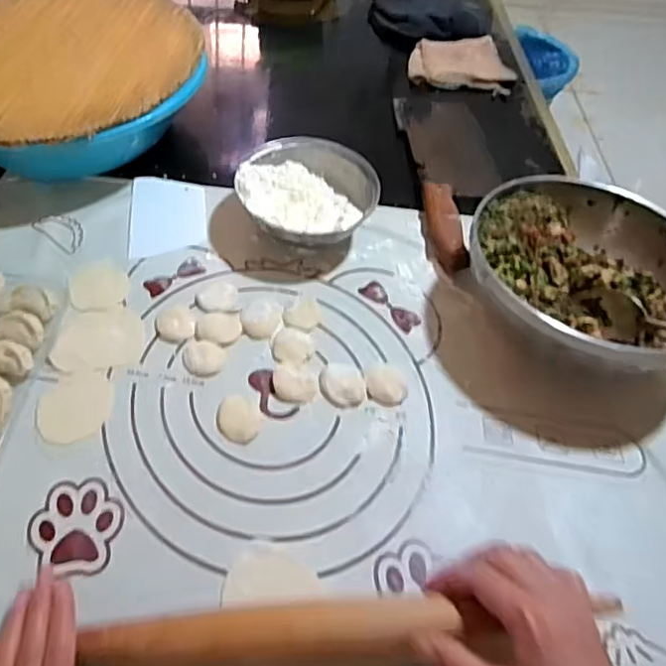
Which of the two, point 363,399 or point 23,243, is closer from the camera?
point 363,399

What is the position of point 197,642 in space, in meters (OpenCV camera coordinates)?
(-0.091, 0.185, 0.420)

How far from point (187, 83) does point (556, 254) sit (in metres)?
0.431

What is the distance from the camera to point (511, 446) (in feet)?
1.820

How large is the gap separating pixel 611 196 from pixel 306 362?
1.136 ft

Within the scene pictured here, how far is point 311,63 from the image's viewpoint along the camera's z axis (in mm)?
1423

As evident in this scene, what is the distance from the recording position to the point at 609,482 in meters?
0.548

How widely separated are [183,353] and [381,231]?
266mm

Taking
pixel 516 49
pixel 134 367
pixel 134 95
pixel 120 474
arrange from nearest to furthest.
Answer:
pixel 120 474 < pixel 134 367 < pixel 134 95 < pixel 516 49

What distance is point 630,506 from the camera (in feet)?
1.767

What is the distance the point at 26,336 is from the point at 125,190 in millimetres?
234

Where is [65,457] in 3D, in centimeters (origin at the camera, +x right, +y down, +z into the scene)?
(-22.0, 9.7, 49.0)

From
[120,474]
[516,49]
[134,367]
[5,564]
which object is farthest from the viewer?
[516,49]

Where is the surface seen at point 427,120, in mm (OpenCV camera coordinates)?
(131, -303, 828)

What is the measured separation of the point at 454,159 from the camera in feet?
2.563

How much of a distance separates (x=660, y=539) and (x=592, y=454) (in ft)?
0.215

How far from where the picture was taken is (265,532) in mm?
483

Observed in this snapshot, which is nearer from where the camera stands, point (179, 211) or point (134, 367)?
point (134, 367)

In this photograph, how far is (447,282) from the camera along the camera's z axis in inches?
25.49

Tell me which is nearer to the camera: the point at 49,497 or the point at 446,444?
the point at 49,497

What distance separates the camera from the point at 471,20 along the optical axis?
0.979 meters

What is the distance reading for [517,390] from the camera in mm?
585

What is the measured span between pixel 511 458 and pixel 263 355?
0.706 feet
